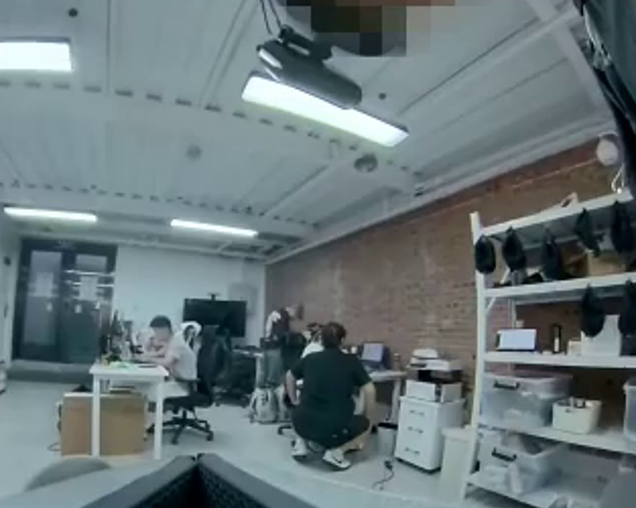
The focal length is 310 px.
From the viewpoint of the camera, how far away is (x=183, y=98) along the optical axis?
217.0 cm

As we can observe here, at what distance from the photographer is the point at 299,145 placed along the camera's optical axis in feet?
9.42

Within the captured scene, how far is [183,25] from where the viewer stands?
1568 millimetres

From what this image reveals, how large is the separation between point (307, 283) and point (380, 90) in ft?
10.95

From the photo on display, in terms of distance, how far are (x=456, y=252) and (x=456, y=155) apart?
3.242 ft

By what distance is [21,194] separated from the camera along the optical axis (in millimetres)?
2796

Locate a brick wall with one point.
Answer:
[383,285]

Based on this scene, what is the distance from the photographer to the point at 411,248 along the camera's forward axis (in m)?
3.67

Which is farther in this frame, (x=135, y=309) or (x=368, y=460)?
(x=135, y=309)

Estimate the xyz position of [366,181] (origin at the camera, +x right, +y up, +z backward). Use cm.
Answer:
(58.9, 84.5, -382.0)

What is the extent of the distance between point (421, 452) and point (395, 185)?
2619 mm

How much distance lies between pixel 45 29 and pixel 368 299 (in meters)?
4.13

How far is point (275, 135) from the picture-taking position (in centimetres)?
272.3

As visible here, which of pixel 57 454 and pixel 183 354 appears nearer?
pixel 57 454

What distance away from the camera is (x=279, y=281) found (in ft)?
19.25

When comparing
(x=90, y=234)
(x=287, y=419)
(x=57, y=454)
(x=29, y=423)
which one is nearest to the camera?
(x=57, y=454)

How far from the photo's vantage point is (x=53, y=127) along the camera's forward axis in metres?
2.04

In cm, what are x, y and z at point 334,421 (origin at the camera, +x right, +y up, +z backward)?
(20.1, -132.2, -233.3)
